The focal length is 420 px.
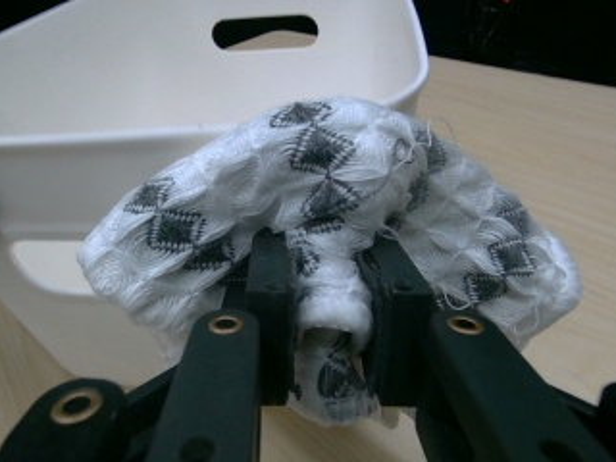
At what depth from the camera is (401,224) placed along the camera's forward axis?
0.286 ft

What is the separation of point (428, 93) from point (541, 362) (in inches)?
12.92

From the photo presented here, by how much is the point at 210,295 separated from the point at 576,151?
370mm

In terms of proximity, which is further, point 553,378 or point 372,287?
point 553,378

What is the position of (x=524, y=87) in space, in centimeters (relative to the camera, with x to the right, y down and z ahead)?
(23.1, -15.4, 46.0)

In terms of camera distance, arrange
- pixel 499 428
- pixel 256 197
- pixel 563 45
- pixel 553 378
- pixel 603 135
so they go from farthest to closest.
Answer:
pixel 563 45
pixel 603 135
pixel 553 378
pixel 256 197
pixel 499 428

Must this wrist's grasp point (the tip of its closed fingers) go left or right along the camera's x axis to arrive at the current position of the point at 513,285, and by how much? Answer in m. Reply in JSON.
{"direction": "right", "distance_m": 0.041}

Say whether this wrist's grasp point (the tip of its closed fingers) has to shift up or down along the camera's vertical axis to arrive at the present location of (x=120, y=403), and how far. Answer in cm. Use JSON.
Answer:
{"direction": "down", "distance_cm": 1.7}

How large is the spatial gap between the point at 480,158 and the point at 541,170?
0.150 ft

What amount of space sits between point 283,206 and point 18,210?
3.60 inches

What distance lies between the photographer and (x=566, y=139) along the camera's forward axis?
371 millimetres

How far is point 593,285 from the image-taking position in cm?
24.6

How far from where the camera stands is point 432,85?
0.48 m

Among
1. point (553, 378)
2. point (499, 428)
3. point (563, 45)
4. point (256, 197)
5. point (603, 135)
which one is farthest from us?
point (563, 45)

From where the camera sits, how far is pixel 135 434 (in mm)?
59

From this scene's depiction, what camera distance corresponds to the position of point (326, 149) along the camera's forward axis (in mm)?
73

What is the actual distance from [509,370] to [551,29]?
7.712ft

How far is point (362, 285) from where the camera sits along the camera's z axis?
7.9 cm

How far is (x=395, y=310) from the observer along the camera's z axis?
72 millimetres

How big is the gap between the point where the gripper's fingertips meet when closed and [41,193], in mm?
79

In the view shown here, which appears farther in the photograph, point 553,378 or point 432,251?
point 553,378

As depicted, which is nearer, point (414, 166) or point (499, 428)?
point (499, 428)

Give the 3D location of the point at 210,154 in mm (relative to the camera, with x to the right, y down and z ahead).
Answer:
(-17, -13, 73)

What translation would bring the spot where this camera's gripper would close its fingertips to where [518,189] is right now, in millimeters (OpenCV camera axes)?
(154, -37, 207)

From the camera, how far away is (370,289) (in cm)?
7.8

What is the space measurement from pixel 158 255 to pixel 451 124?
377 mm

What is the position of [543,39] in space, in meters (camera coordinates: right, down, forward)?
(1.076, -0.878, 1.971)
